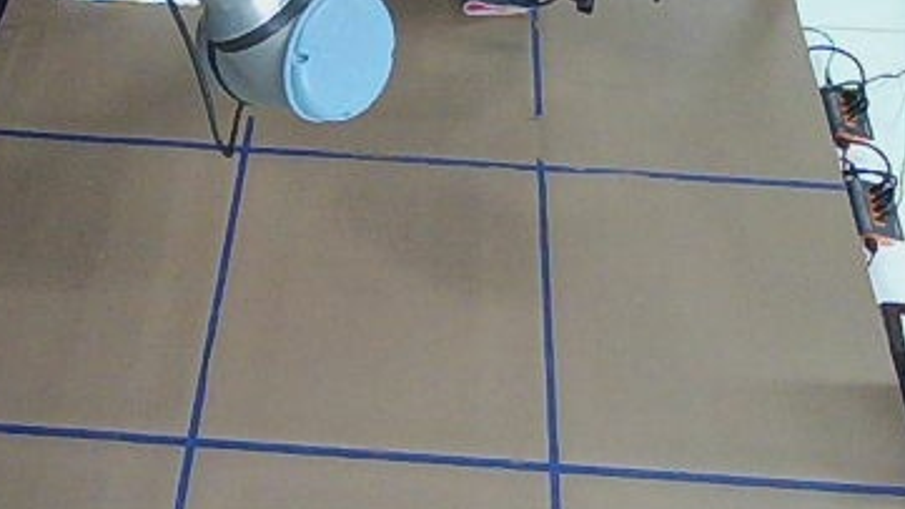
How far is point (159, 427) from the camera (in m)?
1.03
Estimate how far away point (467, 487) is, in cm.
99.5
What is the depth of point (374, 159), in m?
1.25
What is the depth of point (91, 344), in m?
1.09
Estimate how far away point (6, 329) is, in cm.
109.9
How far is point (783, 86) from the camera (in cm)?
132.1
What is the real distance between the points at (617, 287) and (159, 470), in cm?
58.0
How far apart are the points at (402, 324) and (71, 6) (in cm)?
72.2
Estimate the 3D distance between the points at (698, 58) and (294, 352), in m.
0.73
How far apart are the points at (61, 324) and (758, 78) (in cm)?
100.6
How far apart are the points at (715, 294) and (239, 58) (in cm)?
68.4
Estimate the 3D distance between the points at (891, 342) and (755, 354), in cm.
17.7
